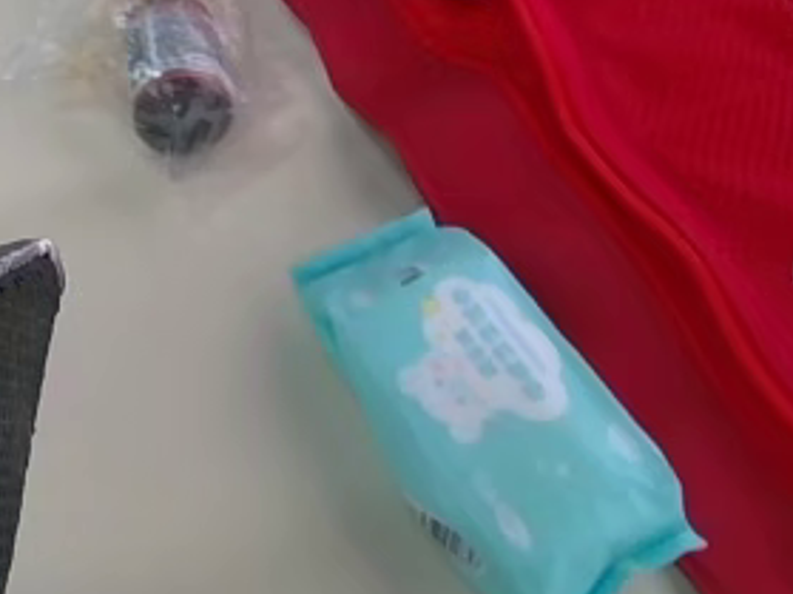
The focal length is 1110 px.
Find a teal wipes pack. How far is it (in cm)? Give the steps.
Position in the image: (527, 470)
Edges: (339, 249), (621, 584)
Size in the image = sqrt((621 - 339)^2 + (584 - 249)^2) = 438 px
Real size ≈ 9.8 cm
Distance from the camera = focal length * real size / size in the image = 1110 * 9.8 / 438 = 24.8 cm
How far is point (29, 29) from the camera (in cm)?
32.8
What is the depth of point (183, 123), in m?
0.302
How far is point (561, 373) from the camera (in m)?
0.239
